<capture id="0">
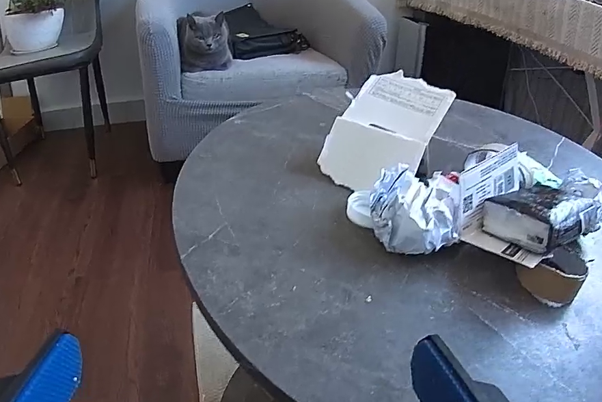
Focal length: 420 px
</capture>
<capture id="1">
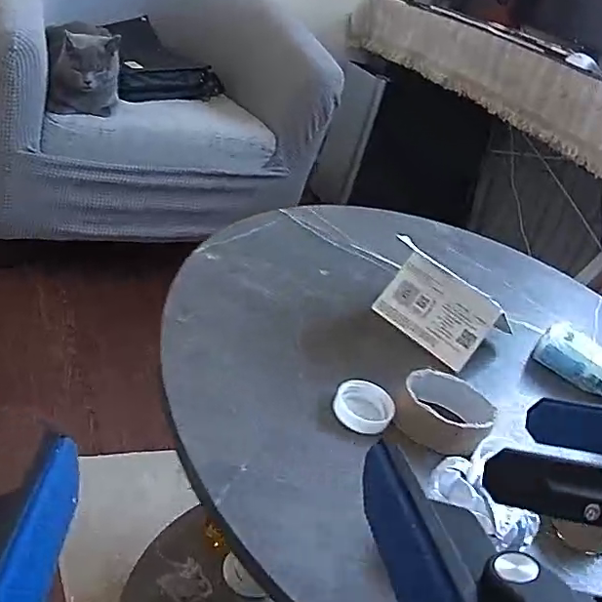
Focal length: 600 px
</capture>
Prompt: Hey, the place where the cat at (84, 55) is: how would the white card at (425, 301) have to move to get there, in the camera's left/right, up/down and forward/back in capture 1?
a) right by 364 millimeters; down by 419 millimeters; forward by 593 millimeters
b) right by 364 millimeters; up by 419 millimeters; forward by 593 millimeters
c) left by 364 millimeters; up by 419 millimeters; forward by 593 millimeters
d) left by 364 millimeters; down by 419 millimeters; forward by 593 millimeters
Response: c

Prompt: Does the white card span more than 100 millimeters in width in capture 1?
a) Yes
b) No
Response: b

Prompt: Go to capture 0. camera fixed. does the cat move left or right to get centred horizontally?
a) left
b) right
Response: b

